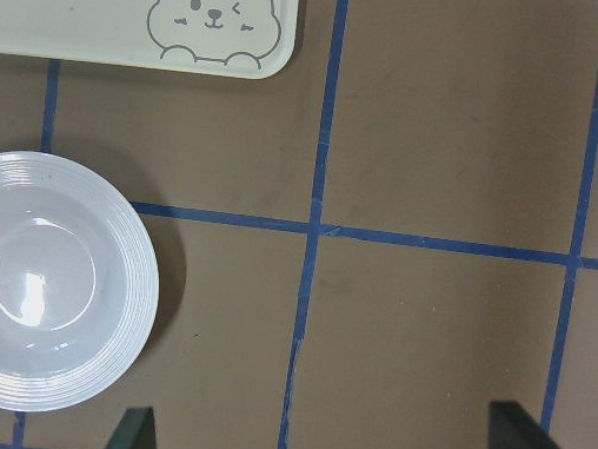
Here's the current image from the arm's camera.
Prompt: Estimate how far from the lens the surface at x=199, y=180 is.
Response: 19.1 in

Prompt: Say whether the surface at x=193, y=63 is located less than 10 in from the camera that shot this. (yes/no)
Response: no

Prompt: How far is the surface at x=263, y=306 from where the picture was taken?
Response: 19.6 in

